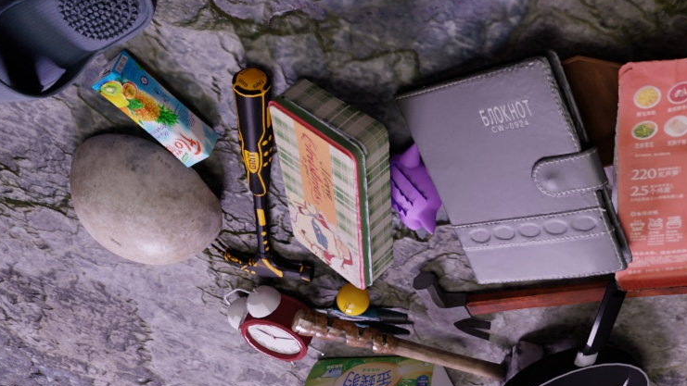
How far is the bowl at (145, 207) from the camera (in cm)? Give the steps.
Endpoints: (71, 201), (219, 201)
Real span ≈ 16.1 cm
Span in the image = 219 − 71 = 148 px
Focal length ≈ 850 px
Distance = focal length × real span / span in the image = 850 × 16.1 / 148 = 92.5 cm
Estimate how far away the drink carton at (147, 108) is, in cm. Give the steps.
Endpoints: (107, 65), (211, 152)
Real span ≈ 13.2 cm
Span in the image = √((211 − 107)² + (152 − 65)²) = 136 px
Distance = focal length × real span / span in the image = 850 × 13.2 / 136 = 82.5 cm
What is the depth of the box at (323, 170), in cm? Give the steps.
Endpoints: (321, 88), (355, 287)
Real span ≈ 19.7 cm
Span in the image = √((355 − 321)² + (287 − 88)²) = 202 px
Distance = focal length × real span / span in the image = 850 × 19.7 / 202 = 82.9 cm
